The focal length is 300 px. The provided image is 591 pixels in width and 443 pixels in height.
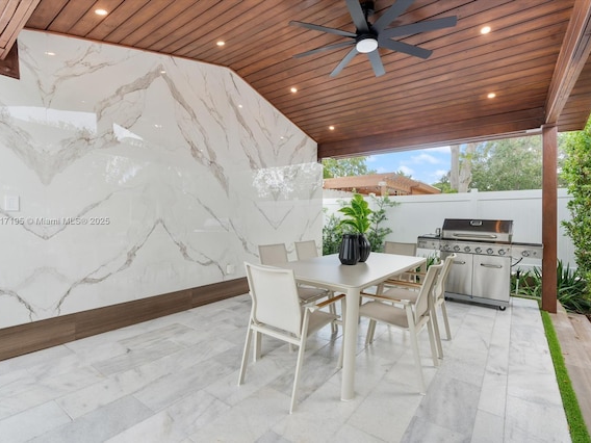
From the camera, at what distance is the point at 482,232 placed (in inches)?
155

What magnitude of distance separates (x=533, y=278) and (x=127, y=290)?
5.47 meters

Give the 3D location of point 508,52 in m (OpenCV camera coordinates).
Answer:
(2.12, -1.68, 2.90)

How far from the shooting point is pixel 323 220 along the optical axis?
6510 millimetres

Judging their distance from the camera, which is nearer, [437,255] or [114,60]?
[114,60]

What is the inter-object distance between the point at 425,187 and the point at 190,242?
15.9ft

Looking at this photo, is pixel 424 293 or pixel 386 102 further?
pixel 386 102

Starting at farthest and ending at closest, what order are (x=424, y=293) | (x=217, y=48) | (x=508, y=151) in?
1. (x=508, y=151)
2. (x=217, y=48)
3. (x=424, y=293)

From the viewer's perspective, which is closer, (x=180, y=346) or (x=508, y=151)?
(x=180, y=346)

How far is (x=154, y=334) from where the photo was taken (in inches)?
119

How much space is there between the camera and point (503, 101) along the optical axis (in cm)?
366

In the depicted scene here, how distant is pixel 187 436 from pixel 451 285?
3732 mm

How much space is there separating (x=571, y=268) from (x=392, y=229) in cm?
276

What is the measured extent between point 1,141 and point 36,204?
0.53 m

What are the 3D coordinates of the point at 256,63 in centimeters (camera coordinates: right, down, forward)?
(-49, -200, 386)

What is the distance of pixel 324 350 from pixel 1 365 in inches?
100

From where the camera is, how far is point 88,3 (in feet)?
8.10

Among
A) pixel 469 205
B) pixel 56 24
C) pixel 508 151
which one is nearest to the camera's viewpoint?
pixel 56 24

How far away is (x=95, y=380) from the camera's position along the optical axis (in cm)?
221

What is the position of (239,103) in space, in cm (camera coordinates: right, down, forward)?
(-79, -169, 435)

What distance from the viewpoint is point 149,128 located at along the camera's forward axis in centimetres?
340

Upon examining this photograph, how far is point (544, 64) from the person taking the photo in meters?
2.96

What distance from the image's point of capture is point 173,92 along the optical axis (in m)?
3.61
